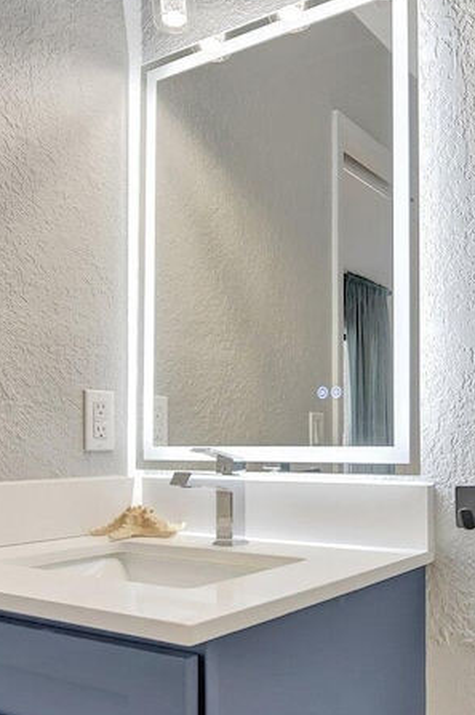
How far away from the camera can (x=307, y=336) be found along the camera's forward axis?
4.77 ft

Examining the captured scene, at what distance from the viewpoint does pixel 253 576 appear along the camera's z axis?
107cm

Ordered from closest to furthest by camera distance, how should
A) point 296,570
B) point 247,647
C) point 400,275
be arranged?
point 247,647
point 296,570
point 400,275

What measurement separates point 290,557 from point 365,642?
0.20m

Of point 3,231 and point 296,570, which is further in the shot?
point 3,231

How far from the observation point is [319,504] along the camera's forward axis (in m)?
1.35

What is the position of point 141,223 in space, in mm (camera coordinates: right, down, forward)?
(-202, -286, 1738)

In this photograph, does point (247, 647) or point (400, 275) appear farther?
point (400, 275)

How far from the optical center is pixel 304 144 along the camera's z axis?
1.49 m

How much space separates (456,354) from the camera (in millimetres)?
1249

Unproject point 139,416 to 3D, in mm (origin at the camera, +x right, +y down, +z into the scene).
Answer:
(-203, 129, 1700)

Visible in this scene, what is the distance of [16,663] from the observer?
1001 mm

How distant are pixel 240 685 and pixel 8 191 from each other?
99 centimetres

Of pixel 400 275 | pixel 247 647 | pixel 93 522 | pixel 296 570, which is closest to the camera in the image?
pixel 247 647

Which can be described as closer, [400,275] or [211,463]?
[400,275]

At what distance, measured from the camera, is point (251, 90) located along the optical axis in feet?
5.25

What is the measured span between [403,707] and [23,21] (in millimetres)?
1376

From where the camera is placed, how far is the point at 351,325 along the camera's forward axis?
138cm

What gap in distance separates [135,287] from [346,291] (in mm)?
527

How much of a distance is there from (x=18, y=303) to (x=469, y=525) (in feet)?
2.91

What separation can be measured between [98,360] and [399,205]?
69 cm

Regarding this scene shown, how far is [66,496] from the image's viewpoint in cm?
152

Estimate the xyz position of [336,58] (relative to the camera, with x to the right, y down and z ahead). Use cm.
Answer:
(18, -54, 145)
